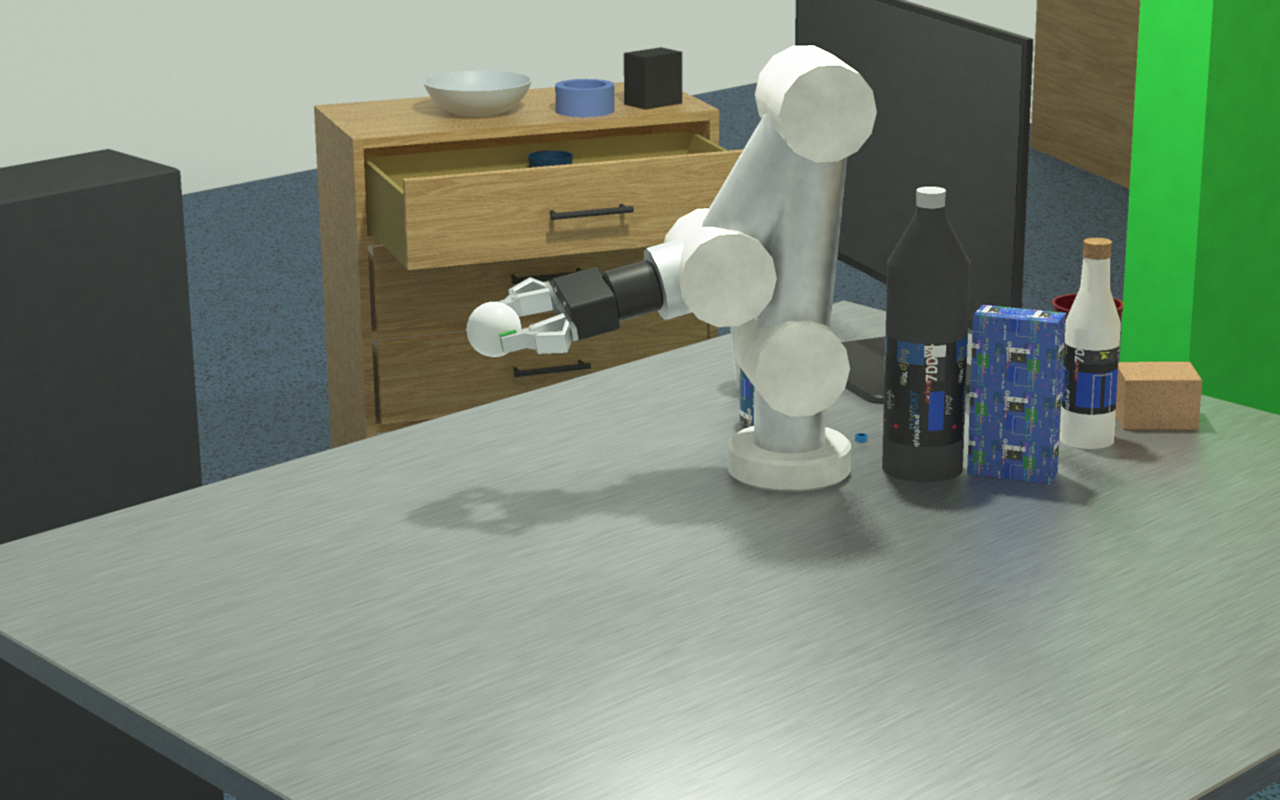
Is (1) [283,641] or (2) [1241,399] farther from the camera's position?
(2) [1241,399]

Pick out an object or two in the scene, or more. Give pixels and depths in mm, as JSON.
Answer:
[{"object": "bottle", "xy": [926, 347], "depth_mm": 2535}]

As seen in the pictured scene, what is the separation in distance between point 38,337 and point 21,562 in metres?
0.888

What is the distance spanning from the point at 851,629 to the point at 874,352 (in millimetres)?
832

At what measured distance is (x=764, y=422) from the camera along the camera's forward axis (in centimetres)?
257.2

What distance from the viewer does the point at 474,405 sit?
423.7cm

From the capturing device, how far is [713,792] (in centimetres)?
191.4

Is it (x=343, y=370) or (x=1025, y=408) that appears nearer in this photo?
(x=1025, y=408)

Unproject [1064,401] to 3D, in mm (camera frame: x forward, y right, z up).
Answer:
(2685, 474, -2)

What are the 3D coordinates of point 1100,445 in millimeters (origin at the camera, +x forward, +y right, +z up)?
(2681, 514, -51)

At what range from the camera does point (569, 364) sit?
14.027 ft

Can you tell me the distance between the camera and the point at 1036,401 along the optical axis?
2.550m

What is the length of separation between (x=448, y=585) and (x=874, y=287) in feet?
13.447

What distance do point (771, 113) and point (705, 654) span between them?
61.2 centimetres

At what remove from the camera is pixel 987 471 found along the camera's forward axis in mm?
2595

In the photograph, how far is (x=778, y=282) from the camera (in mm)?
2519

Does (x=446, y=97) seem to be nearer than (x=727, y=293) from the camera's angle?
No

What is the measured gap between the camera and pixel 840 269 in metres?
6.485
